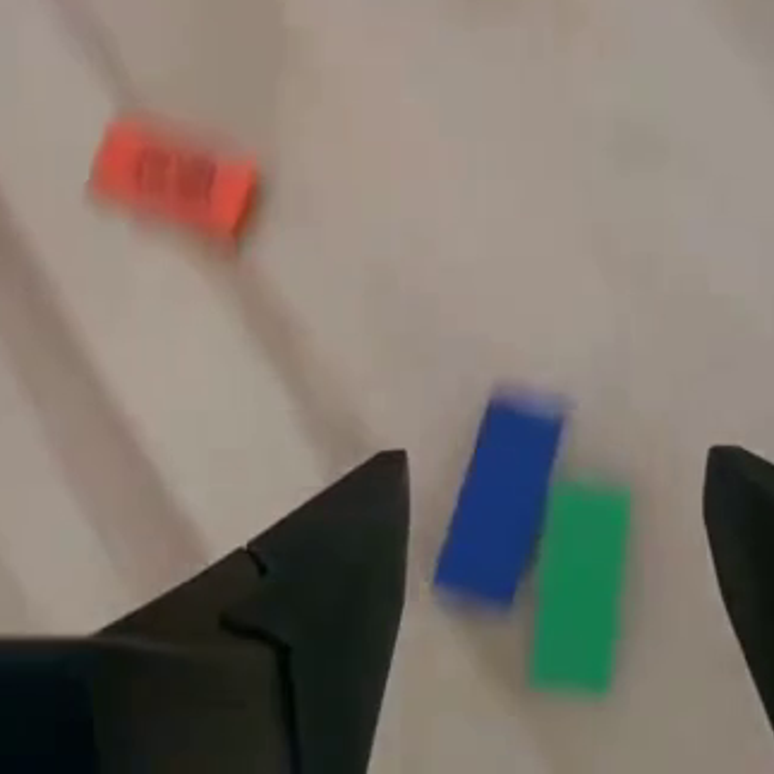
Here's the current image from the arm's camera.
**Question:** Is the blue eraser at x=502, y=506 narrower than a width of 9mm? Return JSON.
**Answer:** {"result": false}

**Question:** What displacement of the small green rectangular eraser at x=581, y=573, in camera-frame left/right, up/down and forward/back, would make it coincide with the orange-red eraser at x=171, y=178? Give it in mm. Use signs: + is right and up and forward. Return JSON.
**Answer:** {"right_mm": -105, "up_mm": 97, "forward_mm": 26}

**Question:** Measured against the blue eraser at x=502, y=506, does the orange-red eraser at x=171, y=178 sit left or right in the frame? Return JSON.
**Answer:** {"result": "left"}

**Question:** Is the small green rectangular eraser at x=581, y=573 narrow enough for a parallel gripper with a 48mm stroke? Return JSON.
**Answer:** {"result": true}

**Question:** Is the orange-red eraser at x=171, y=178 narrower than a width of 9mm? Return JSON.
**Answer:** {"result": false}

**Question:** I need the image direction: is the blue eraser at x=502, y=506 up or down from the orange-red eraser at x=171, y=178 in this shot? Return JSON.
**Answer:** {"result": "down"}

